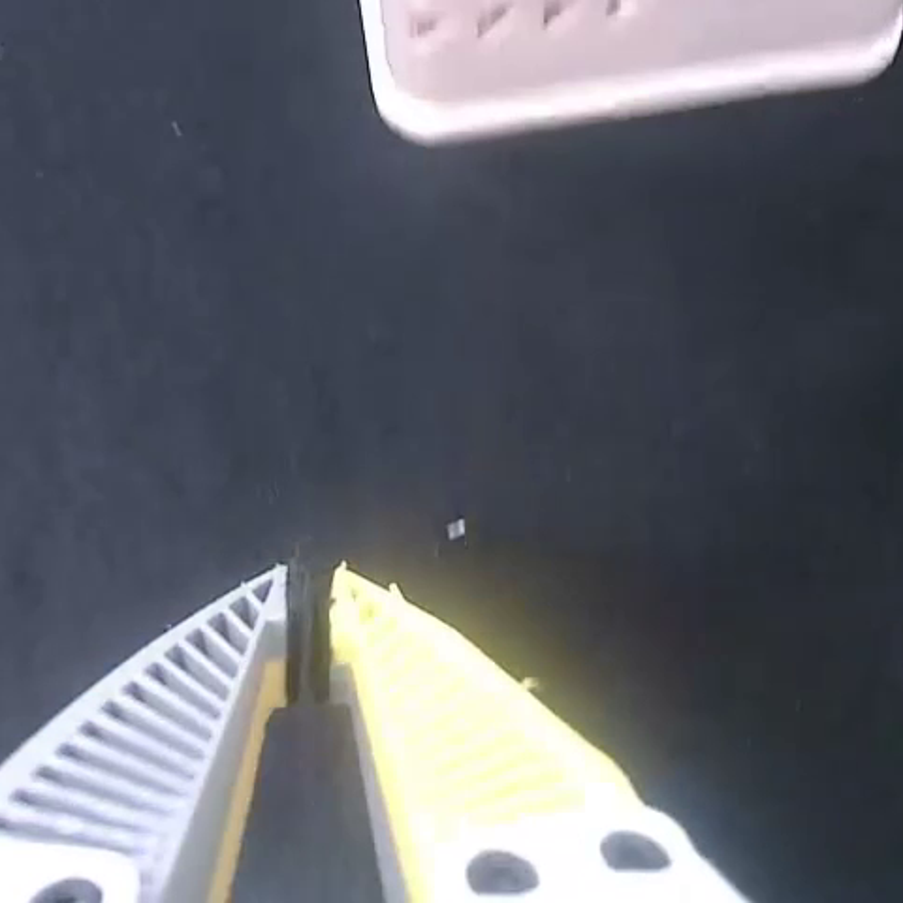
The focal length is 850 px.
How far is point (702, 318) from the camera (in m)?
0.210
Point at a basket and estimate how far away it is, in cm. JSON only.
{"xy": [631, 76], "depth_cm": 22.9}
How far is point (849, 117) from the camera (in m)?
0.229
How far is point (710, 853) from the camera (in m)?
0.167
